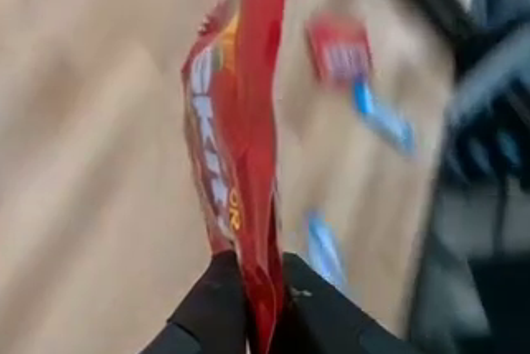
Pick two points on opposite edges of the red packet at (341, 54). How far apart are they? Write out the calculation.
Real size ≈ 7.9 cm
Edge pixels: (332, 15), (349, 84)
Size in the image = √((349 - 332)² + (84 - 15)²) = 71 px
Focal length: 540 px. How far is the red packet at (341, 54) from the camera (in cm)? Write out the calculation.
Depth = focal length × real size / size in the image = 540 × 7.9 / 71 = 60.1 cm
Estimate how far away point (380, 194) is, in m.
0.549
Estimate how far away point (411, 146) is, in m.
0.604
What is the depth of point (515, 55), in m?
0.646
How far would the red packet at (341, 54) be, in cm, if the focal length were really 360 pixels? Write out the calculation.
Depth = focal length × real size / size in the image = 360 × 7.9 / 71 = 40.1 cm
